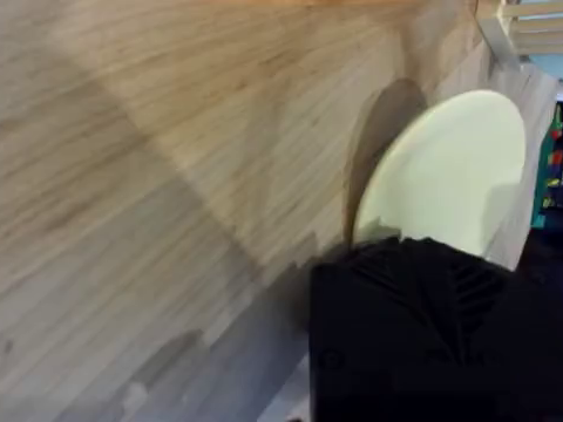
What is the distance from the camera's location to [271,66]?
130mm

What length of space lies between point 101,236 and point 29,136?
25mm

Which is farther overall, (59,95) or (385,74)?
(385,74)

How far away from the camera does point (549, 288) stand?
0.15m

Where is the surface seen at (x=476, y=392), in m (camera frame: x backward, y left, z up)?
(-0.100, -0.047, -0.043)

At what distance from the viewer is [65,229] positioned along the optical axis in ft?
0.29

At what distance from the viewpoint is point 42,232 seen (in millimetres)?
85

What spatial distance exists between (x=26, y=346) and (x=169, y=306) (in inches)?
1.35

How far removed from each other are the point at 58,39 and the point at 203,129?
39 millimetres

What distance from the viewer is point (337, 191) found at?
174mm

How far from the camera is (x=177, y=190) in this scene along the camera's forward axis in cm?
10.9

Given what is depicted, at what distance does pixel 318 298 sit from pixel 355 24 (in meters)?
0.10

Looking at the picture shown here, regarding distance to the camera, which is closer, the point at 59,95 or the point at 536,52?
the point at 59,95

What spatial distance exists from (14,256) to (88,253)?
0.01m

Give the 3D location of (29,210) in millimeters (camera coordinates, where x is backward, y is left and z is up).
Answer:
(-82, 47, 0)

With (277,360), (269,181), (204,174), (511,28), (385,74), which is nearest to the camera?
(204,174)

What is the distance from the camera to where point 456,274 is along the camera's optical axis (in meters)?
0.16

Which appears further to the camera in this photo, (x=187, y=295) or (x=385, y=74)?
(x=385, y=74)

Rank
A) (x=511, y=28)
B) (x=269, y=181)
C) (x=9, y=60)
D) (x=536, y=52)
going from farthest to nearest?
(x=536, y=52) → (x=511, y=28) → (x=269, y=181) → (x=9, y=60)

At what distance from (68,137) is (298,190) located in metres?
0.08

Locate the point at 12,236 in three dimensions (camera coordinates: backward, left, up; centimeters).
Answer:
(-8.0, 4.9, -0.5)

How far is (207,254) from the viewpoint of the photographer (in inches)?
4.74

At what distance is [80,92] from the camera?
86 millimetres
